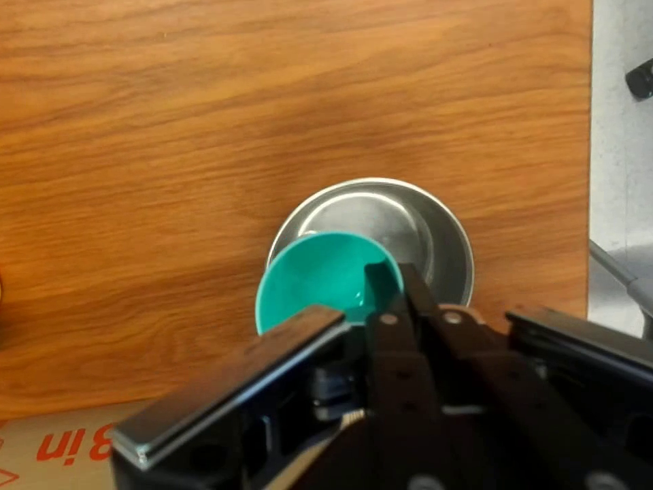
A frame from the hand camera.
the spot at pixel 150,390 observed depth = 35.5 cm
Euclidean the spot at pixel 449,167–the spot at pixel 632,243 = 104.9 cm
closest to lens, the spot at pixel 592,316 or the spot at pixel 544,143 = The spot at pixel 544,143
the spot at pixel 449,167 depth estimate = 31.1 cm
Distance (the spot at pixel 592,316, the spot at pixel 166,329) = 116.6 cm
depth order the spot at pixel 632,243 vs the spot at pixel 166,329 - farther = The spot at pixel 632,243
